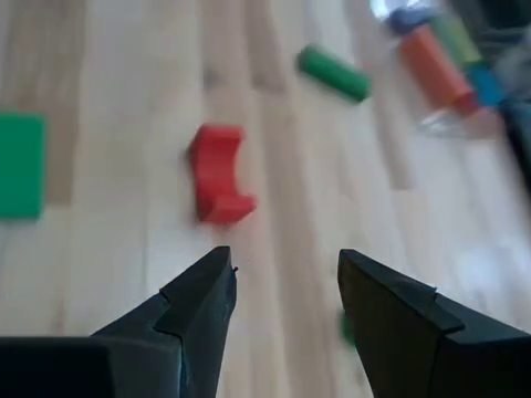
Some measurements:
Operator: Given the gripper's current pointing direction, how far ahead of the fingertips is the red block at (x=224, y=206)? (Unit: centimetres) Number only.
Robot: 11.1
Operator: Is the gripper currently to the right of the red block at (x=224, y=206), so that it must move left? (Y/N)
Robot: Y
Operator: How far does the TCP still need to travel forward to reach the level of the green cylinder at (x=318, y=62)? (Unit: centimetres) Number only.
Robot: 26.4
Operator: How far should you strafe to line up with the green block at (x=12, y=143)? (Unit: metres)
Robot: 0.146 to the left
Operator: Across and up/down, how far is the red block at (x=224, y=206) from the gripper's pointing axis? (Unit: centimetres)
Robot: 2.9 to the left, 2.5 down
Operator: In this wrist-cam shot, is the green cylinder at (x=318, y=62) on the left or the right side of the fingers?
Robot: right
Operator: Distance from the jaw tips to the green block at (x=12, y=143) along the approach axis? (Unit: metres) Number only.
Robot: 0.102
